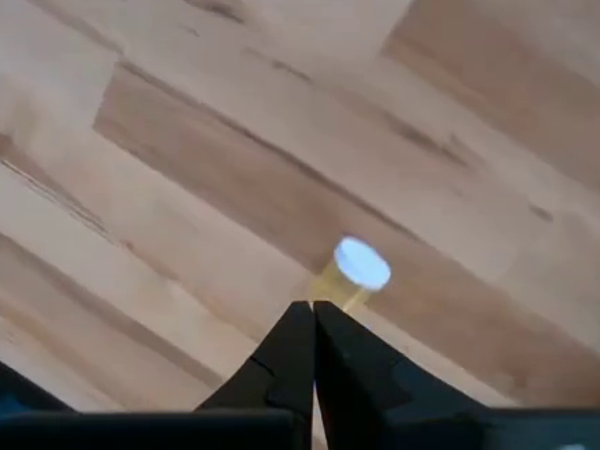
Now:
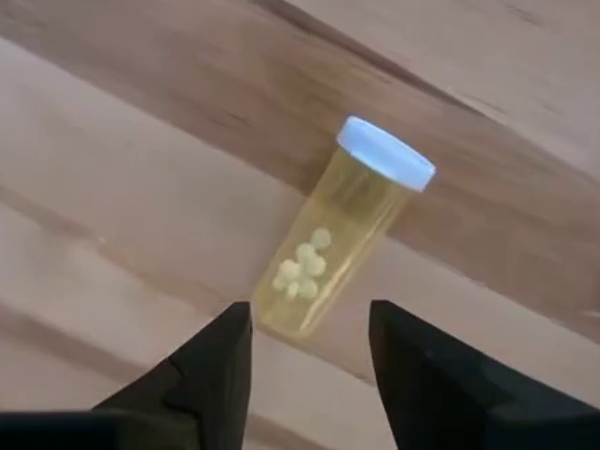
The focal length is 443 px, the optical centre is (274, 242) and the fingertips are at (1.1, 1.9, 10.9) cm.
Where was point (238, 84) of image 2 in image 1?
[281, 207]
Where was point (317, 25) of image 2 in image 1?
[330, 181]
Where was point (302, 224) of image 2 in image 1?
[313, 290]
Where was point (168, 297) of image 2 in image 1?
[224, 323]
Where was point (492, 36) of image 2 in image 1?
[435, 202]
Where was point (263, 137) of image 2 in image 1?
[293, 239]
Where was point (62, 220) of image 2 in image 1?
[167, 268]
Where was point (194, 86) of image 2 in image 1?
[255, 205]
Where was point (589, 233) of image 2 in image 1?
[498, 323]
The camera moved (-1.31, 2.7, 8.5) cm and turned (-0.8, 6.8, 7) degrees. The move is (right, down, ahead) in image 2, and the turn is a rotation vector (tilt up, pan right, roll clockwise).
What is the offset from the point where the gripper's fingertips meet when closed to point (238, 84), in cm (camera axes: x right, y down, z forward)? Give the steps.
Match in image 1: (281, 207)
Lens distortion: small
With the camera's turn undone = (281, 207) rotated by (0.8, -6.8, -7) degrees = (224, 203)
Parallax in y = 203 − 84 = 119 px
Pixels from centre = 203 − 242 = -39 px
Depth = (focal length × move down − pixels from centre × move ahead) / parallax = (443 × 2.7 − (-39) × 8.5) / 119 = (1196.1 − (-331.5)) / 119 = 1527.6 / 119 = 12.8 cm
Right of the camera = (x − centre x) × depth / focal length = (238 − 274) × 12.8 / 443 = -1.0 cm
Down from the camera = (y − centre y) × depth / focal length = (84 − 242) × 12.8 / 443 = -4.6 cm
From the fingertips = (right, down, depth) − fingertips = (-1.0, -4.6, 12.8) − (1.1, 1.9, 10.9) = (-2.1, -6.5, 1.9) cm
If I closed now, would that point be between the fingertips? no
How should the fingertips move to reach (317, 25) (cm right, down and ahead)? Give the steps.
Match in image 1: (330, 181)
Lens distortion: small
With the camera's turn undone = (330, 181) rotated by (0.8, -6.8, -7) degrees = (269, 172)
Parallax in y = 172 − 25 = 147 px
Pixels from centre = 172 − 242 = -70 px
Depth = (focal length × move down − pixels from centre × move ahead) / parallax = (443 × 2.7 − (-70) × 8.5) / 147 = (1196.1 − (-595)) / 147 = 1791.1 / 147 = 12.2 cm
Right of the camera = (x − centre x) × depth / focal length = (317 − 274) × 12.2 / 443 = 1.2 cm
Down from the camera = (y − centre y) × depth / focal length = (25 − 242) × 12.2 / 443 = -6.0 cm
From the fingertips = (right, down, depth) − fingertips = (1.2, -6.0, 12.2) − (1.1, 1.9, 10.9) = (0.1, -7.9, 1.3) cm
If I closed now, would that point be between the fingertips? no
